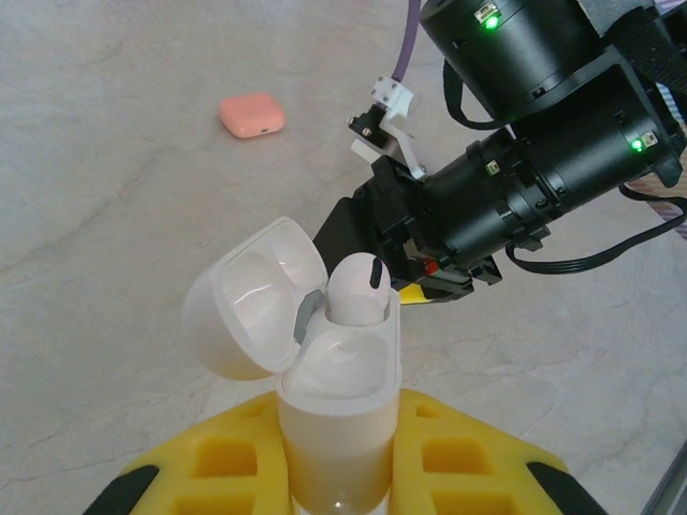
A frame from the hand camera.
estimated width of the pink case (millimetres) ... 58
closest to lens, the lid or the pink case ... lid
